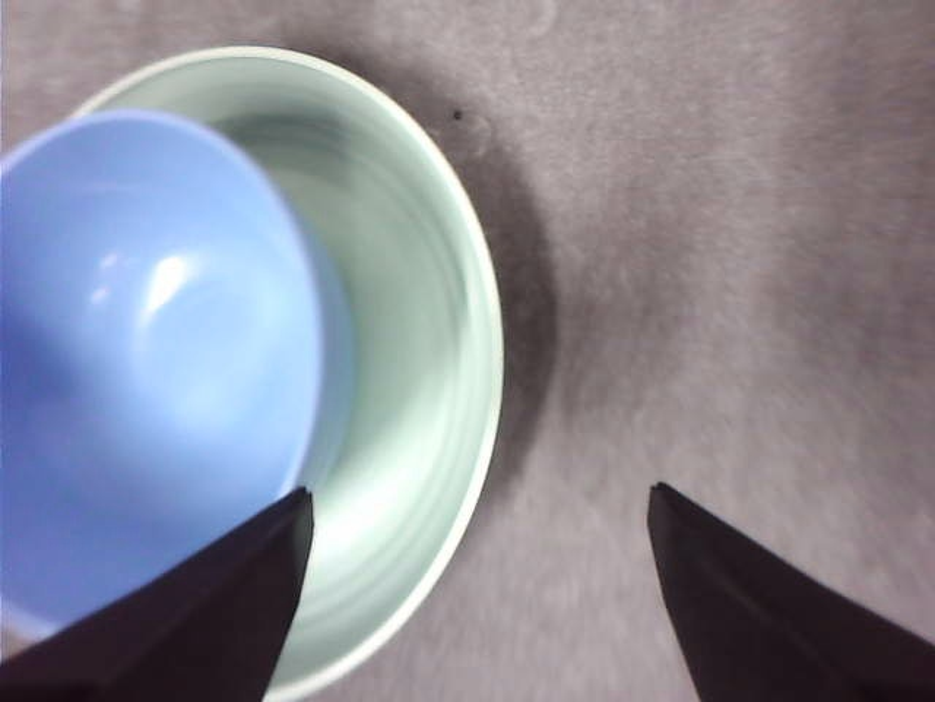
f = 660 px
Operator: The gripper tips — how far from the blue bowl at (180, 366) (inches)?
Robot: 6 in
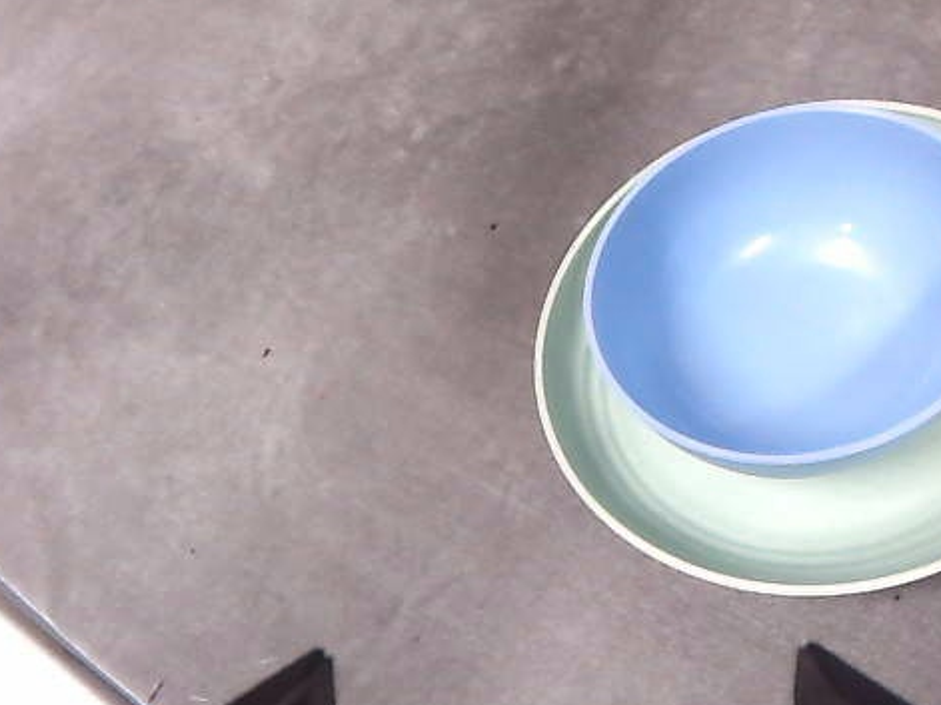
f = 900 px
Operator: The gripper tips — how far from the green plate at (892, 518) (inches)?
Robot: 8 in
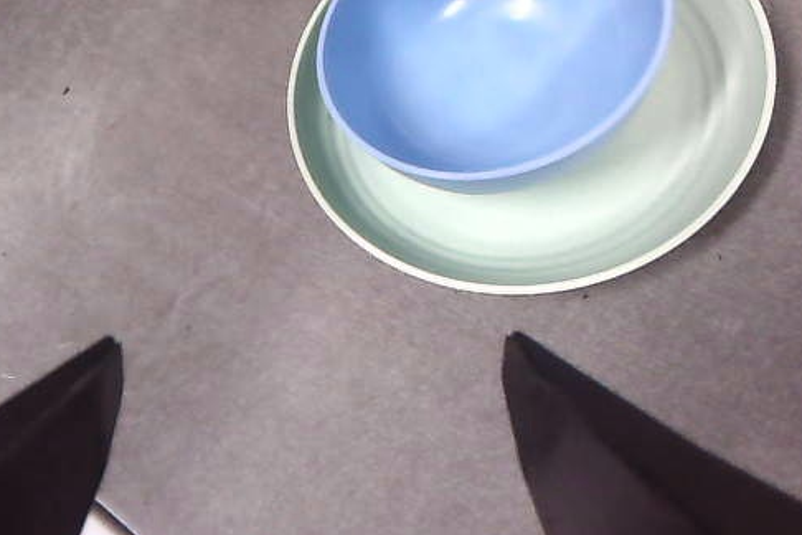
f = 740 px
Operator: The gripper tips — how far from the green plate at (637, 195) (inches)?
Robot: 9 in
